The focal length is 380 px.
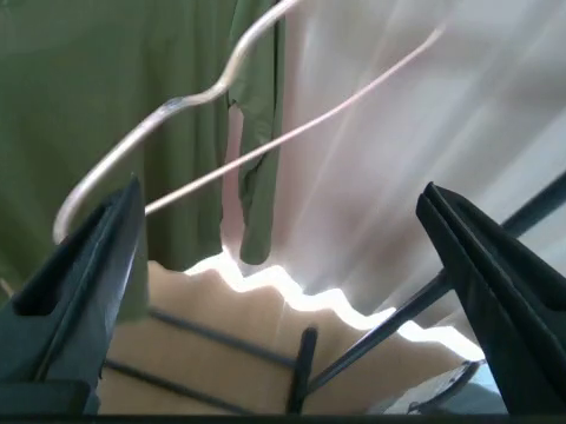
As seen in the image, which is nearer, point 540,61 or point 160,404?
point 540,61

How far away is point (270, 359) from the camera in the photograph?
3.253ft

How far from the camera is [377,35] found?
0.489m

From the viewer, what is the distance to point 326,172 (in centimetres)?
69.8

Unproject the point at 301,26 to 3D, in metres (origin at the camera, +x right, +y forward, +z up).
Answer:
(0.024, 0.496, 0.241)

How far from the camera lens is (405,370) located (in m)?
1.089

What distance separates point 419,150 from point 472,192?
135mm

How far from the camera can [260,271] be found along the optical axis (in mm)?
1057

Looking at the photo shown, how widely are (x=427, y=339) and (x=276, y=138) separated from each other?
834 mm

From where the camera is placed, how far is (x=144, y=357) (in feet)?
3.036

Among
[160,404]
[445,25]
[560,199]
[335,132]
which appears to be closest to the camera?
[560,199]

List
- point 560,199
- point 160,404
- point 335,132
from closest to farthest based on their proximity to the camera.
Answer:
point 560,199
point 335,132
point 160,404

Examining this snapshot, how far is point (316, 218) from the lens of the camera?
807mm

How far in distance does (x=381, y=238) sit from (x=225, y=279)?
0.469m

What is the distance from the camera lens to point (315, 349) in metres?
1.036

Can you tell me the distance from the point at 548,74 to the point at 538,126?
84 mm

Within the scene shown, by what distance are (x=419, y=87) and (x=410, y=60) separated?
0.045 m

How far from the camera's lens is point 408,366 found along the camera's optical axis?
109.7 centimetres

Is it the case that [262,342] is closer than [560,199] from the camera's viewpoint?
No

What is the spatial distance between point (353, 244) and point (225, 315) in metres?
0.405

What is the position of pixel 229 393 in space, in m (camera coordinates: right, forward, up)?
(-0.132, 0.930, -0.449)

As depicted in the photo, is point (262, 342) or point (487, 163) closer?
point (487, 163)

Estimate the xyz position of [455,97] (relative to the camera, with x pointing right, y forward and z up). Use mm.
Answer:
(237, 540, 158)
